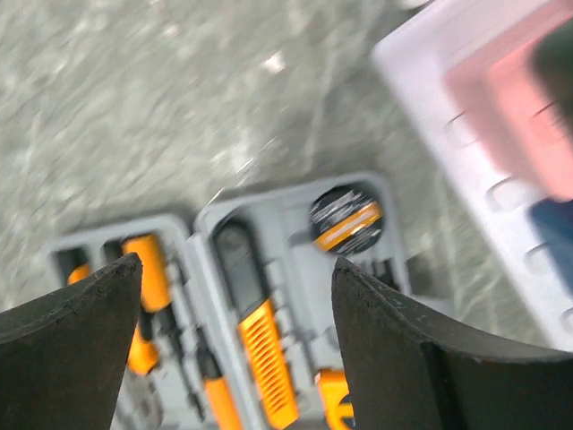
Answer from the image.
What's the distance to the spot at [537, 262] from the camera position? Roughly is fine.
Somewhere near 9 in.

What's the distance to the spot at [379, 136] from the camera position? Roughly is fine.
Somewhere near 9 in.

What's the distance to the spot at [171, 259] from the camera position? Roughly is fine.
Somewhere near 10 in.

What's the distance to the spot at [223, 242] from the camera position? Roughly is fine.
Somewhere near 10 in.

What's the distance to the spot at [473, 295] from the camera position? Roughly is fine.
Somewhere near 10 in.

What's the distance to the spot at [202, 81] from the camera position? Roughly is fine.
Somewhere near 10 in.

